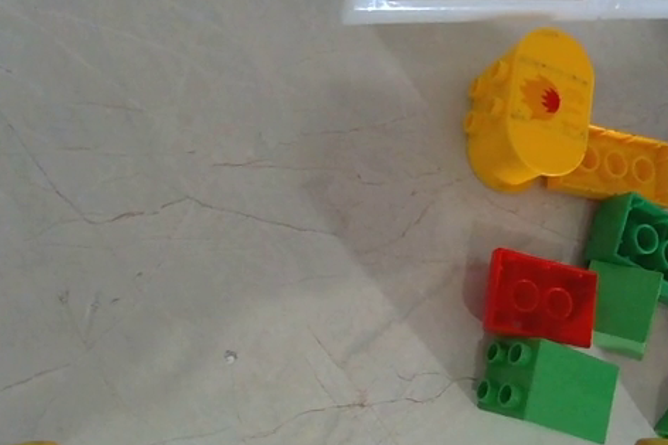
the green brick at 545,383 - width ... 3.0 centimeters
